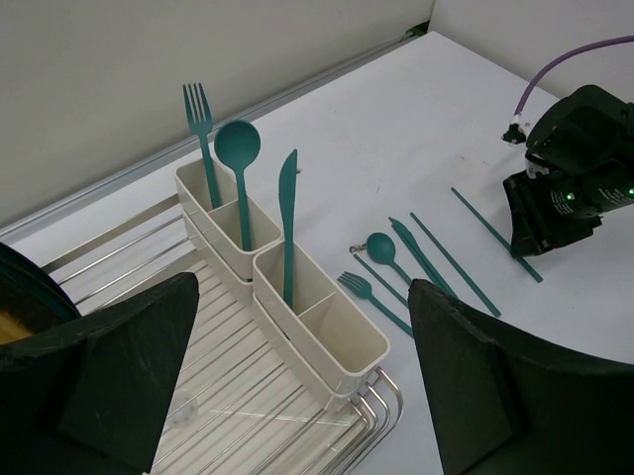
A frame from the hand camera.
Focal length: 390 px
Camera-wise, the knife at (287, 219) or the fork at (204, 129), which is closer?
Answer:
the knife
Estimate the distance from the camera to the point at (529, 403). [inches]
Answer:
2.6 in
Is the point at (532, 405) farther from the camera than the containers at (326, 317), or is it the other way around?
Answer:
the containers at (326, 317)
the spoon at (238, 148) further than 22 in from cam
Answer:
no
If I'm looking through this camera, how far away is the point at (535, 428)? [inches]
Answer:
2.5 in
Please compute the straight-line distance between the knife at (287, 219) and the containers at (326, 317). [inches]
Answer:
3.6 in
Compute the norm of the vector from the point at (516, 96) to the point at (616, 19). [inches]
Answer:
7.0 in
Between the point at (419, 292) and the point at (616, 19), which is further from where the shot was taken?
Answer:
the point at (616, 19)
